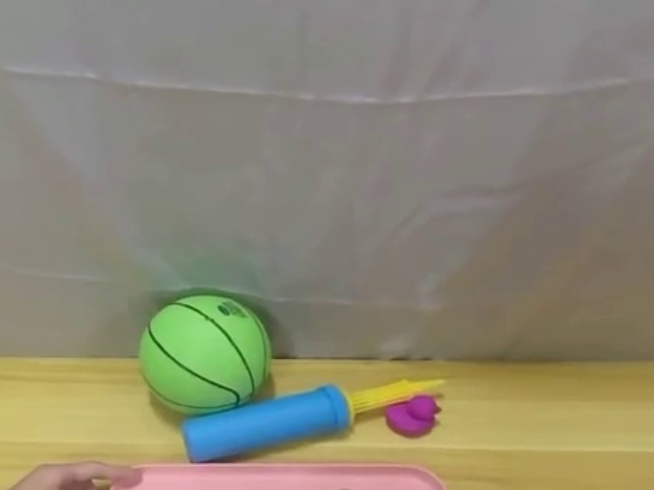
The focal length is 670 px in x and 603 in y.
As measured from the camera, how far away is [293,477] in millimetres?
619

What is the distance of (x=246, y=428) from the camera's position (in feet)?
2.08

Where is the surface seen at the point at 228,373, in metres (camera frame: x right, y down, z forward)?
(-0.091, 0.133, 0.620)

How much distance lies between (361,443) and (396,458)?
0.04 meters

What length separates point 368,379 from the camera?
2.416ft

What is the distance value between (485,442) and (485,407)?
0.05 meters

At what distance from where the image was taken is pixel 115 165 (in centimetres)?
55.9

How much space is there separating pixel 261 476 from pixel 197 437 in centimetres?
7.4

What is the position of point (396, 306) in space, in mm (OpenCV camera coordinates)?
(70, 70, 707)

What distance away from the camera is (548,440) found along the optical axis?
0.69 meters

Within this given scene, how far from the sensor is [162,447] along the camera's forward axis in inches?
24.67

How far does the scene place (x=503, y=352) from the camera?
77.8cm

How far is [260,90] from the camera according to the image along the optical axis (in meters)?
0.52

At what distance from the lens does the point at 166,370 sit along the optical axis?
61.0 centimetres

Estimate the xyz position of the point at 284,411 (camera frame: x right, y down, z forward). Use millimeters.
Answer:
(-41, 180, 650)

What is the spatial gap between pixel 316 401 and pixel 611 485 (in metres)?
0.28

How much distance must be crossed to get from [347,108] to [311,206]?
101mm
